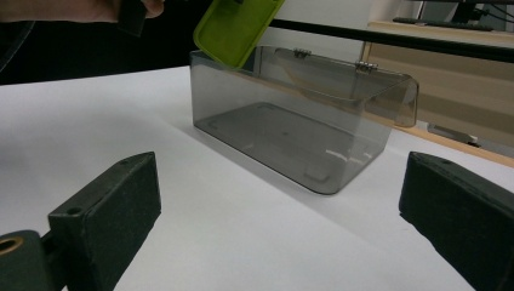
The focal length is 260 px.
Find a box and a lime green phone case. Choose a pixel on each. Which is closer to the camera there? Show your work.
Box: at (304, 109), depth ≈ 23.5 cm
Lime green phone case: at (234, 22), depth ≈ 33.2 cm
Comparison: 23.5 < 33.2
Answer: box
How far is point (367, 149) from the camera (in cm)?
28.0
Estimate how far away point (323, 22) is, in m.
1.474
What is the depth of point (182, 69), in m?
0.643
